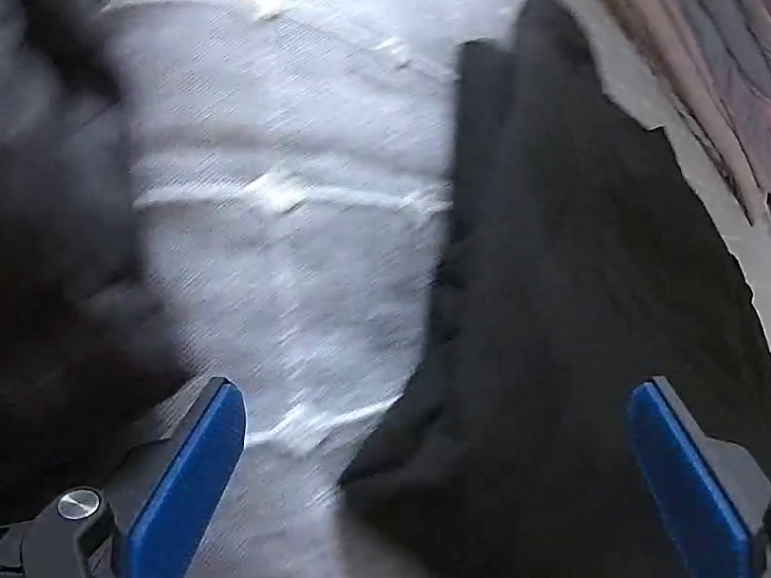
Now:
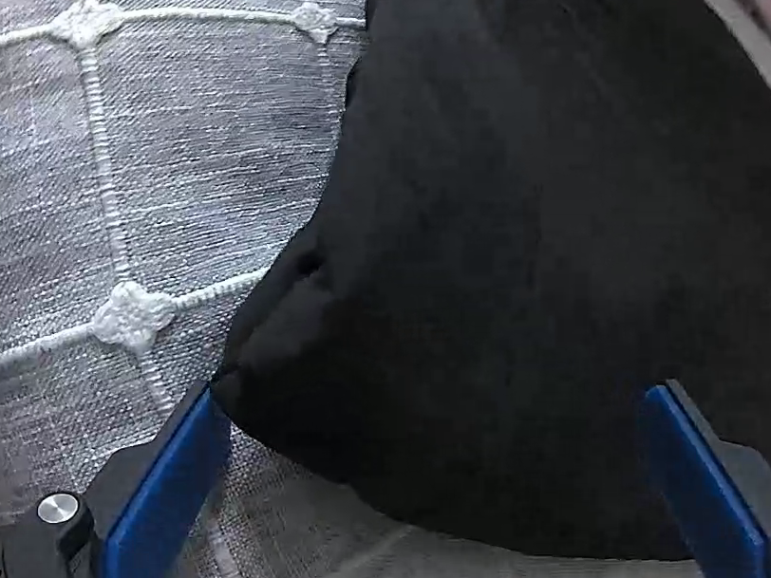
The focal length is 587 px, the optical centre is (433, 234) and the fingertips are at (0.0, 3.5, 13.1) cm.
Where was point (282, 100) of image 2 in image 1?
[398, 272]
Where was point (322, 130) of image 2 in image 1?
[420, 296]
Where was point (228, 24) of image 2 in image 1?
[367, 209]
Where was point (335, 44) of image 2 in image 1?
[433, 226]
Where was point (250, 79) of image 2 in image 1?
[379, 254]
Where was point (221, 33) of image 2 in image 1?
[363, 216]
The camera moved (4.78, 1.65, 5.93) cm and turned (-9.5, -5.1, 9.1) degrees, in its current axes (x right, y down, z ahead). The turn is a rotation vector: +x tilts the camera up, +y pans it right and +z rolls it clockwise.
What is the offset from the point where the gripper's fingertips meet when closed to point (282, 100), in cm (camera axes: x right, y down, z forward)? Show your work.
Match in image 1: (398, 272)
Lens distortion: small
Without the rotation = (398, 272) rotated by (9.5, 5.1, -9.1) degrees = (449, 176)
Parallax in x = 449 - 282 = 167 px
Pixels from centre = 449 - 433 = 16 px
Depth = (focal length · move right - pixels from centre · move ahead) / parallax = (587 · 4.78 - 16 · 5.93) / 167 = (2805.86 - 94.88) / 167 = 2710.98 / 167 = 16.2 cm
Right of the camera ≈ -4.4 cm
Down from the camera ≈ -3.9 cm
Offset = (right, down, depth) - fingertips = (-4.4, -3.9, 16.2) - (0.0, 3.5, 13.1) = (-4.4, -7.4, 3.1) cm
Would closing now pinch that exact spot? no
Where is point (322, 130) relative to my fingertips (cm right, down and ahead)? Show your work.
Match in image 1: (420, 296)
Lens distortion: small
Without the rotation = (420, 296) rotated by (9.5, 5.1, -9.1) degrees = (474, 196)
Parallax in x = 474 - 322 = 152 px
Pixels from centre = 474 - 433 = 41 px
Depth = (focal length · move right - pixels from centre · move ahead) / parallax = (587 · 4.78 - 41 · 5.93) / 152 = (2805.86 - 243.13) / 152 = 2562.73 / 152 = 16.9 cm
Right of the camera = (x - centre x) · depth / focal length = (322 - 433) · 16.9 / 587 = -3.2 cm
Down from the camera = (y - centre y) · depth / focal length = (130 - 234) · 16.9 / 587 = -3.0 cm
Offset = (right, down, depth) - fingertips = (-3.2, -3.0, 16.9) - (0.0, 3.5, 13.1) = (-3.2, -6.5, 3.8) cm
Would closing now pinch that exact spot? no
